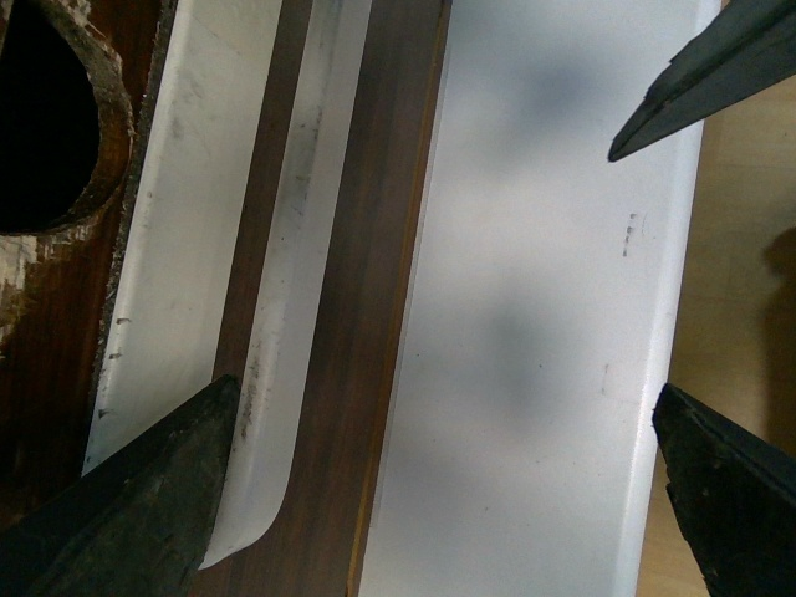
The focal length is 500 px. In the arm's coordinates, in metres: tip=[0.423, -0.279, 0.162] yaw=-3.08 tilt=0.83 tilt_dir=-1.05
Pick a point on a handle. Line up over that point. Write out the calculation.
Handle: at (299, 249)
Spot straight below the gripper: (547, 410)
Offset right in the image ≈ -0.019 m
Offset up in the image ≈ 0.029 m
Image right, in the arm's axes = (cos(yaw), sin(yaw)) = (cos(-3.08), sin(-3.08)) = (-0.998, -0.062)
Image up, in the arm's axes = (-sin(yaw), cos(yaw)) = (0.062, -0.998)
Move = offset right · image right + offset up · image up = -0.019 · (-0.998, -0.062) + 0.029 · (0.062, -0.998) = (0.021, -0.028) m
Goal = tip + move = (0.423, -0.279) + (0.021, -0.028) = (0.444, -0.307) m
Distance to move = √(0.021² + (-0.028)²) = 0.035 m
Already lined up (within 0.02 m)? 0.035 ≥ 0.02, so no
